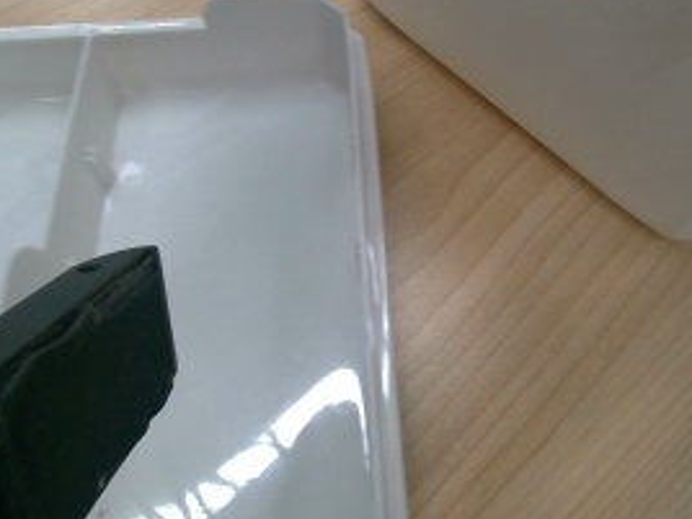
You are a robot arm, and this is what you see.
**Question:** what depth is the shallow white divided tray near x=241, y=223 at
I need it in mm.
**Answer:** Roughly 179 mm

**Question:** Tell me the distance from the viewpoint to the point at x=398, y=207. I need it in mm.
**Answer:** Roughly 176 mm

**Question:** The bin near x=664, y=81 vs the point at x=435, y=207: is the first one nearer the camera? Yes or no?
**Answer:** Yes

**Question:** Tell me the distance from the viewpoint to the point at x=672, y=89. I need it in mm.
**Answer:** Roughly 120 mm

**Question:** I need to know: is the point at x=411, y=365 over 70 mm from the camera? Yes or no?
**Answer:** Yes

**Question:** i need the depth for the point at x=205, y=184
I need it in mm.
**Answer:** Roughly 186 mm

**Question:** I need to know: is the point at x=440, y=60 nearer the camera than the point at x=564, y=370 is? Yes or no?
**Answer:** No

